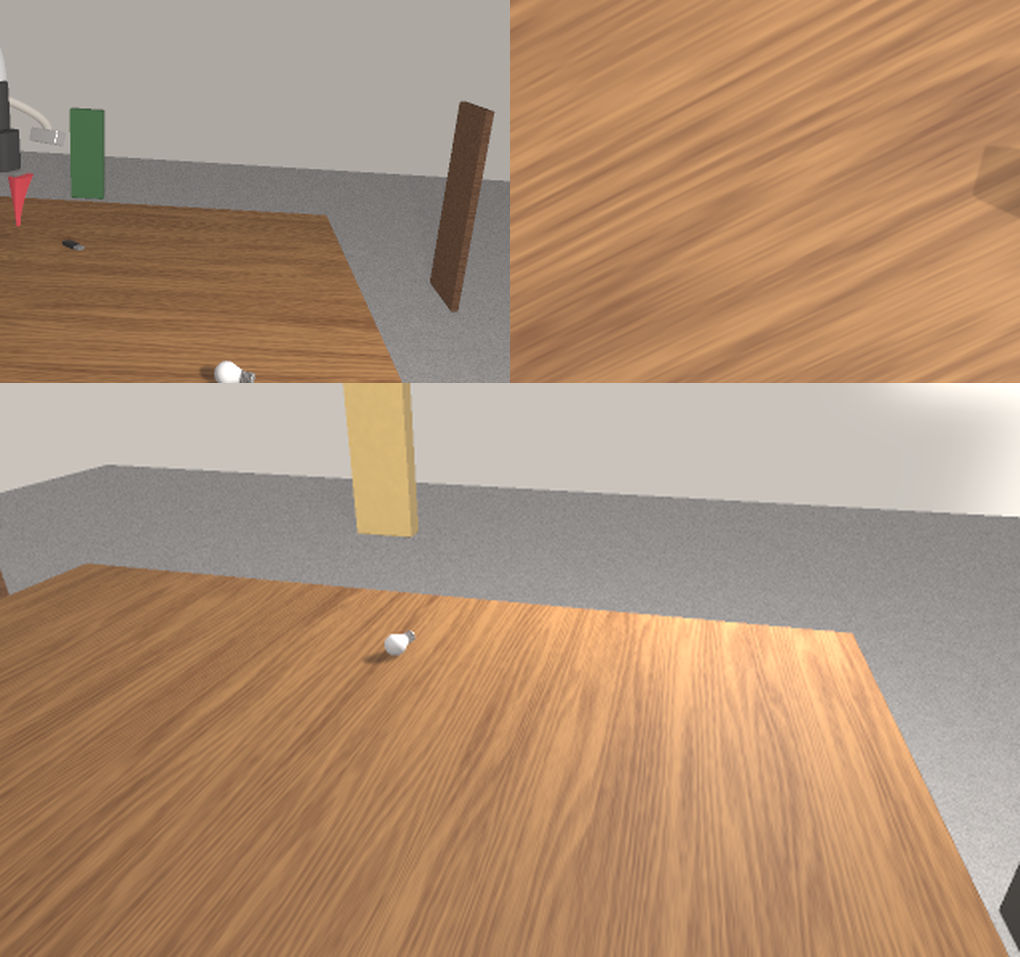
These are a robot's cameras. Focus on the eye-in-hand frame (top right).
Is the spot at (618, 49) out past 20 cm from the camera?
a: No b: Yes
a
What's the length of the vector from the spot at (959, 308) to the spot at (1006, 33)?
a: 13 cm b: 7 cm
b
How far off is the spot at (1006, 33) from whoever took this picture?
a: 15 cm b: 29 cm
a
